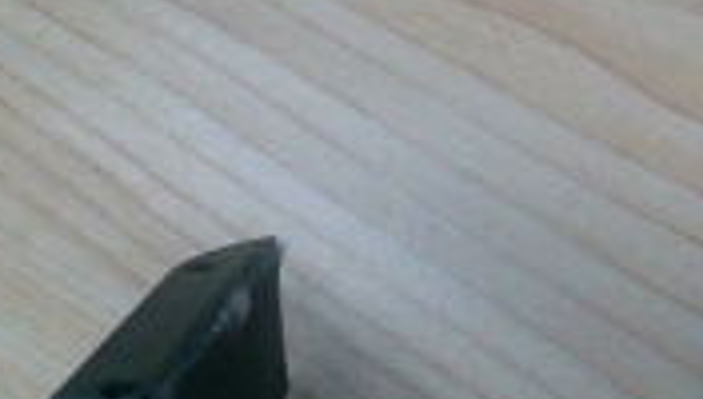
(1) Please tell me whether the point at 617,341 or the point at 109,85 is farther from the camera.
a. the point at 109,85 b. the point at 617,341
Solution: a. the point at 109,85
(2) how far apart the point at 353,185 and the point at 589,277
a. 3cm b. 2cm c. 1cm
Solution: a. 3cm
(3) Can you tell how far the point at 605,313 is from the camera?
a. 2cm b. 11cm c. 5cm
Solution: b. 11cm
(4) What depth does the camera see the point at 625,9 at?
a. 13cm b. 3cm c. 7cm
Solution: a. 13cm
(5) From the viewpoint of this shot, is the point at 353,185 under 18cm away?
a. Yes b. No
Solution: a. Yes
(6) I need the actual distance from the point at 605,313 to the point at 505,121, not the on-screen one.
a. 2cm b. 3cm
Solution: b. 3cm
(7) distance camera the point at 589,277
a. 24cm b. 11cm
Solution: b. 11cm
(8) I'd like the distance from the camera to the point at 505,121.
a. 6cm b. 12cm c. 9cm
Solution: b. 12cm
